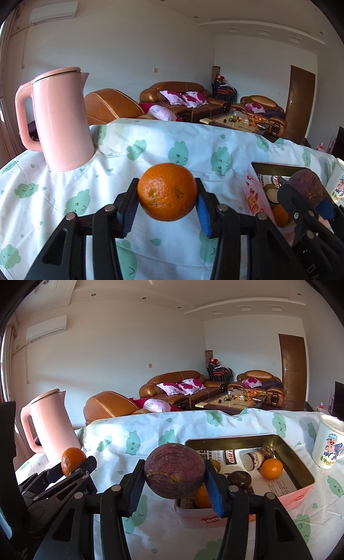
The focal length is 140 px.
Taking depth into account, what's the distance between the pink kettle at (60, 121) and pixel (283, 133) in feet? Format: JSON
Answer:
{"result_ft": 11.9}
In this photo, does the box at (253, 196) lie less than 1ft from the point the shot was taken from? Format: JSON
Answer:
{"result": true}
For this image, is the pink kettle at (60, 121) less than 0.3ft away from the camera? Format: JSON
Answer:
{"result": false}
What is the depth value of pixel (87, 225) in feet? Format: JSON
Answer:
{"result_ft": 0.2}
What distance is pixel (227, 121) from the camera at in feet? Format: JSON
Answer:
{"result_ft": 5.7}
